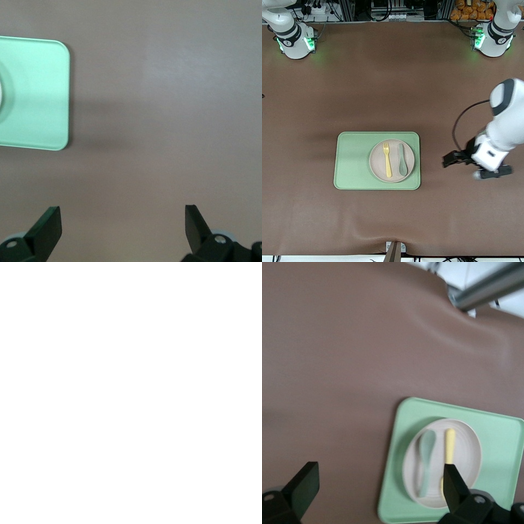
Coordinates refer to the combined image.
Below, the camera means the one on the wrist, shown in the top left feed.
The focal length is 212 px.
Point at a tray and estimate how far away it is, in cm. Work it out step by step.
Pixel: (32, 93)
Edges: (13, 145), (15, 37)
Size in the image = sqrt((15 - 13)^2 + (145 - 37)^2) = 108 px
Real size: about 26.5 cm
Depth = focal length * real size / size in the image = 212 * 26.5 / 108 = 52.0 cm
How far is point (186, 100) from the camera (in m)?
0.506
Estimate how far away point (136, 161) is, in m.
0.546
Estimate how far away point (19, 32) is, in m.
0.488
